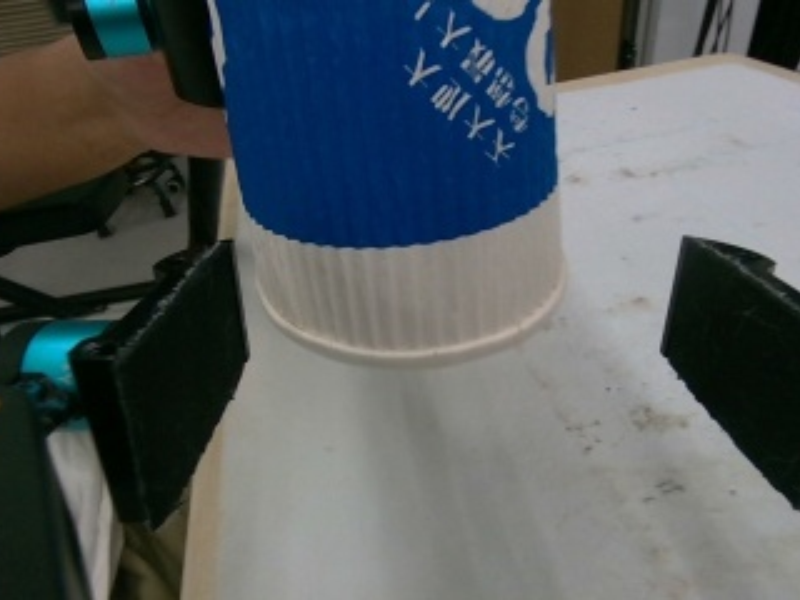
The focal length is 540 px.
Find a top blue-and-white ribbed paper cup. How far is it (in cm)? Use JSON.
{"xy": [391, 98], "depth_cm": 8.3}
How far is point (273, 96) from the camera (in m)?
0.087
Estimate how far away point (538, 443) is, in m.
0.215
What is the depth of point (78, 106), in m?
0.255
